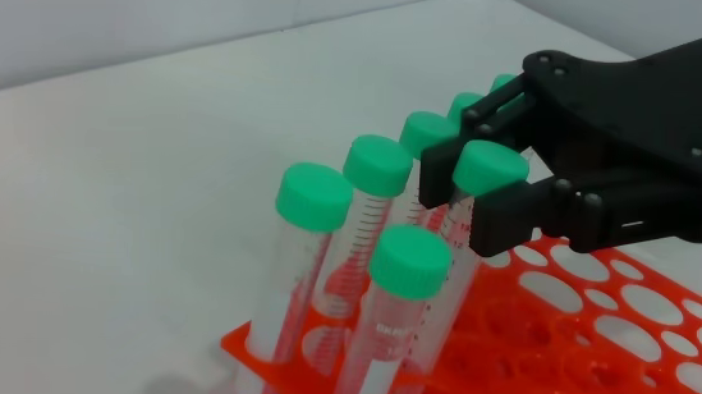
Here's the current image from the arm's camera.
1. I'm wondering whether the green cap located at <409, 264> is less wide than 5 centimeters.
yes
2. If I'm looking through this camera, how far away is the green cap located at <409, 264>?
7.9 inches
